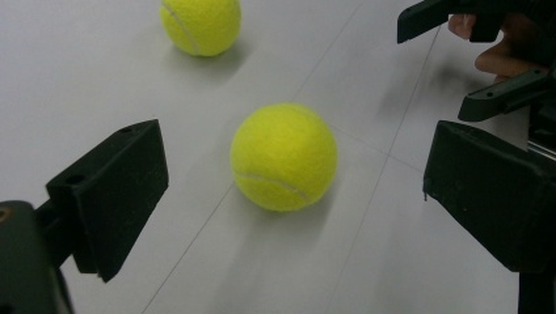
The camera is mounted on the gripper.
[INFO] the tennis ball at pixel 282,152 measured width (cm): 6.1
[INFO] the tennis ball at pixel 282,152 distance from lens (cm): 14.8
